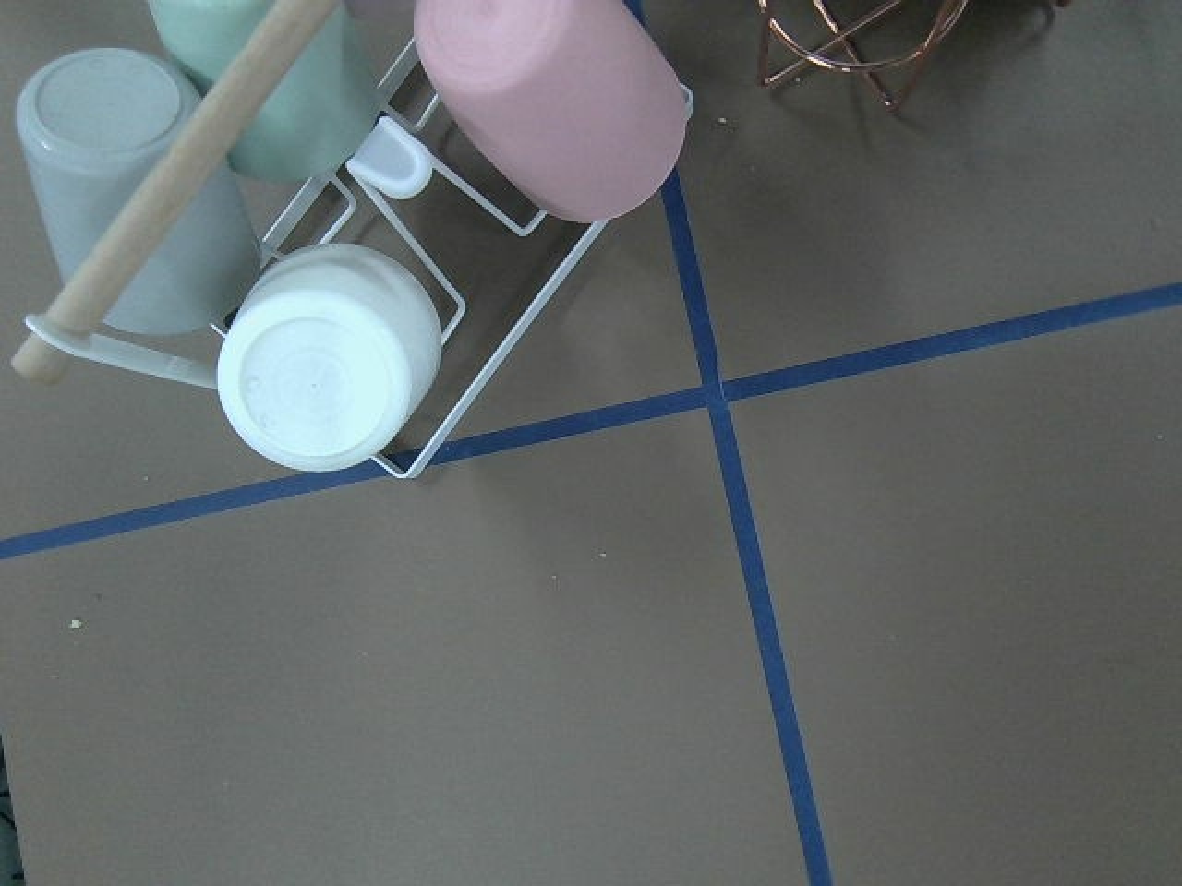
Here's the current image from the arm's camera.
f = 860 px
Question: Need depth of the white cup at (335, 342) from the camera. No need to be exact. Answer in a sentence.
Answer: The distance from the camera to the white cup at (335, 342) is 257 mm.

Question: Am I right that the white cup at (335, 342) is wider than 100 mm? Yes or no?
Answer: no

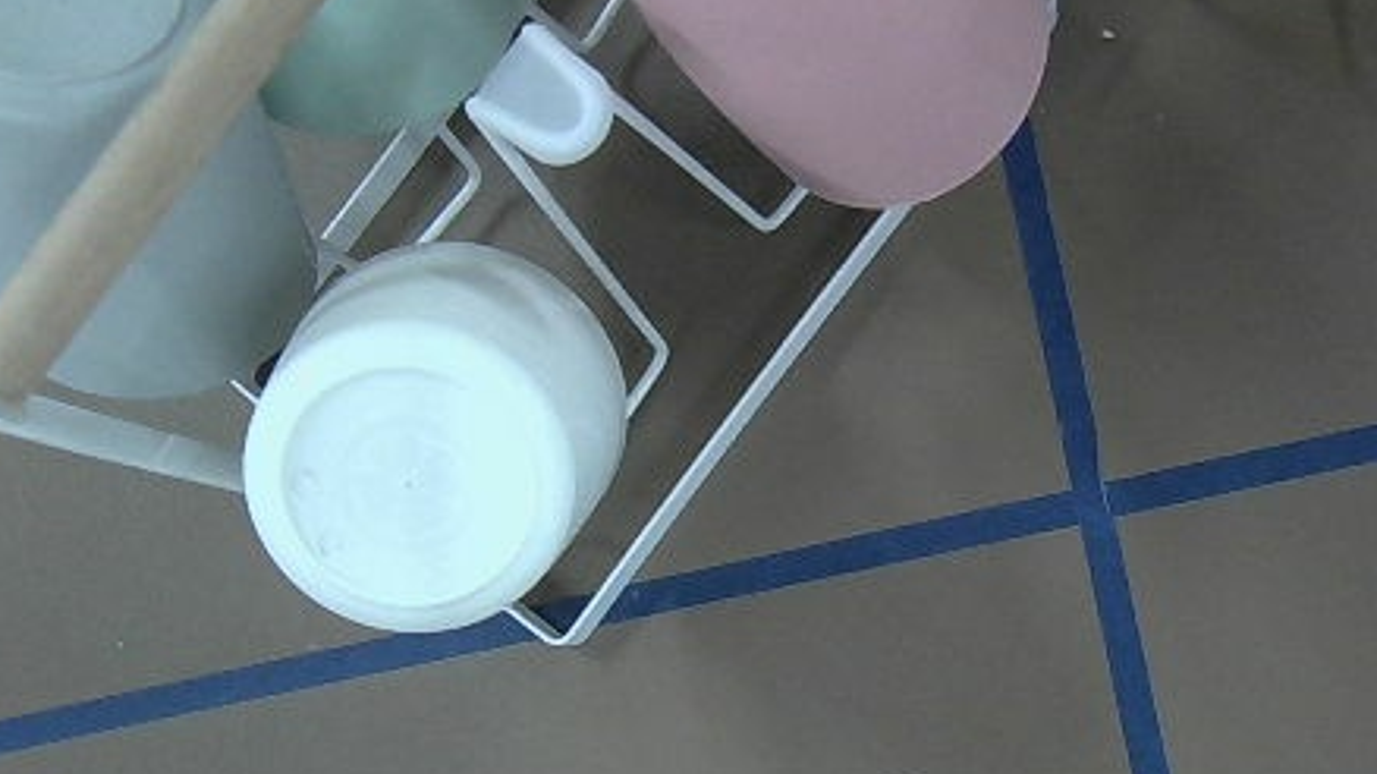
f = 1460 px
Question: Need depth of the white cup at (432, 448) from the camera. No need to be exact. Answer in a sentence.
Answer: The distance from the camera to the white cup at (432, 448) is 257 mm.

